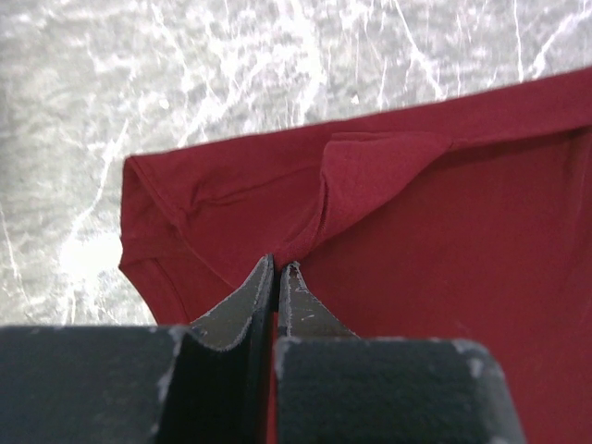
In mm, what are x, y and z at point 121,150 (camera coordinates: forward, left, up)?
(302, 145, 62)

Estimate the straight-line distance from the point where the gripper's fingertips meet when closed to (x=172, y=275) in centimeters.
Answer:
17.3

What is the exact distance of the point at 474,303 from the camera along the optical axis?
0.35m

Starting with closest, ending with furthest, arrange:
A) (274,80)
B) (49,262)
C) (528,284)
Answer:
(49,262), (274,80), (528,284)

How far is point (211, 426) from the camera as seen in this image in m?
0.05

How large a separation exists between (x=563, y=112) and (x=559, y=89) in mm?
27

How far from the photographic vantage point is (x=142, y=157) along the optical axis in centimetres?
29.8

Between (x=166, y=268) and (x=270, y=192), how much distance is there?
107mm

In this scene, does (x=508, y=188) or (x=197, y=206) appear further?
(x=508, y=188)

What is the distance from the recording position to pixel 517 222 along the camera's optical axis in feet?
1.21

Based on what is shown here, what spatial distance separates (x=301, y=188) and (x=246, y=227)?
59 mm

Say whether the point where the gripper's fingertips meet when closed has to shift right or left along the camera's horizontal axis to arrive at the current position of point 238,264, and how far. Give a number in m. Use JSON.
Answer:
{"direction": "left", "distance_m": 0.040}

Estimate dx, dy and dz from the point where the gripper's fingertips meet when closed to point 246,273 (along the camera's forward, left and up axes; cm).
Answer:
(14.7, 3.3, -2.2)

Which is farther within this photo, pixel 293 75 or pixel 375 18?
pixel 375 18

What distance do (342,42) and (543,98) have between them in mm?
229

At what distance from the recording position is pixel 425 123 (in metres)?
0.35

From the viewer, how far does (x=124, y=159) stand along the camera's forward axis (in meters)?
0.30

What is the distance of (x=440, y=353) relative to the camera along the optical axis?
0.03 metres

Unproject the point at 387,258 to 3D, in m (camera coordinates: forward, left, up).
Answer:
(0.342, -0.087, -0.032)

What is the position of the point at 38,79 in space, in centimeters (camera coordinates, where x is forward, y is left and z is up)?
(29.6, 21.2, 12.0)

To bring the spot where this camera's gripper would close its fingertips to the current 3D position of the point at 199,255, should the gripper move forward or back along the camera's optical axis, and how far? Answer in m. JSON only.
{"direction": "forward", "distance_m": 0.145}

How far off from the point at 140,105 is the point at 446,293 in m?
0.33

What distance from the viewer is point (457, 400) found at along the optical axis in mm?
30

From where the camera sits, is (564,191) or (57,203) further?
(564,191)

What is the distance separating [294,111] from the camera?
338mm

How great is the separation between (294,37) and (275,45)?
0.02 metres

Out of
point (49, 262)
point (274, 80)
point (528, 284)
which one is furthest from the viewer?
point (528, 284)
